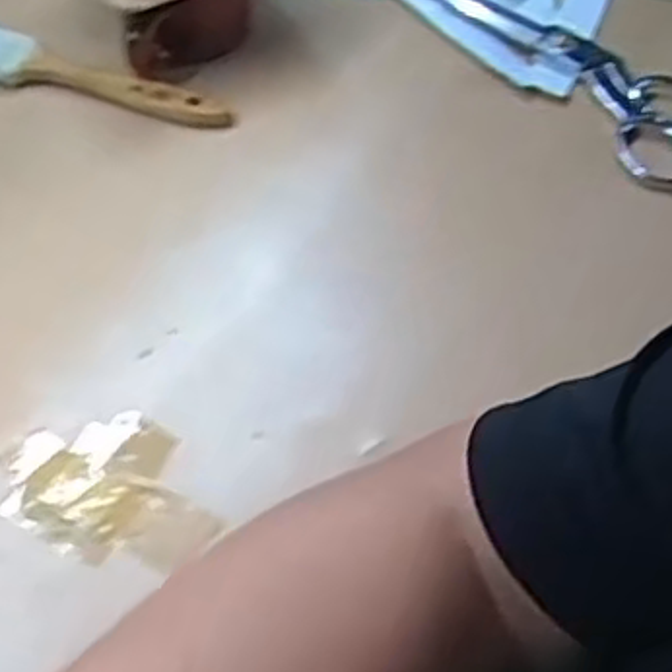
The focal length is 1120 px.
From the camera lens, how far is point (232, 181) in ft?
1.980

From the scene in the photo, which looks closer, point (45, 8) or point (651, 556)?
point (651, 556)

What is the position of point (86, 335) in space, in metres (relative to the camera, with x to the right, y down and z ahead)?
(-0.122, 0.000, 0.548)

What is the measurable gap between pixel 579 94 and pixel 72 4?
289 mm

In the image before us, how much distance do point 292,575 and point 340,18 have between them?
472 mm

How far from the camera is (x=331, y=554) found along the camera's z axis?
0.928 ft

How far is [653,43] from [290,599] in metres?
0.528

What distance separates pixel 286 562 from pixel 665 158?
1.372ft

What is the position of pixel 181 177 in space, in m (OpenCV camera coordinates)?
(-0.083, -0.085, 0.604)

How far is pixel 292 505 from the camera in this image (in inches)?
11.91

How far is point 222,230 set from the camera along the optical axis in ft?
1.952

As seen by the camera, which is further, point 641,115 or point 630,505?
point 641,115

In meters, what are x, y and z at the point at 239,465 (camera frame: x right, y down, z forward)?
(-0.045, 0.060, 0.520)

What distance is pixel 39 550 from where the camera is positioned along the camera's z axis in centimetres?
48.4

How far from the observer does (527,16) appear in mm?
679

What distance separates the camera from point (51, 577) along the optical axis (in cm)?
47.6

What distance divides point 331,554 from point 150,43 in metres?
0.419

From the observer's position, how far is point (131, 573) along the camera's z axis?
485mm

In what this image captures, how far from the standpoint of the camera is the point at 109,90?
0.630 m

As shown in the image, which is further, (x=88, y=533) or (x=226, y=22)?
(x=226, y=22)

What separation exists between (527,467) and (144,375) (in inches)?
11.41

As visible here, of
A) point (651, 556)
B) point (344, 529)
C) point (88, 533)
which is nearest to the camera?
point (651, 556)

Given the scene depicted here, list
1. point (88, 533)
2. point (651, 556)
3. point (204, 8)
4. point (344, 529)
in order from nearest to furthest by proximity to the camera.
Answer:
point (651, 556)
point (344, 529)
point (88, 533)
point (204, 8)
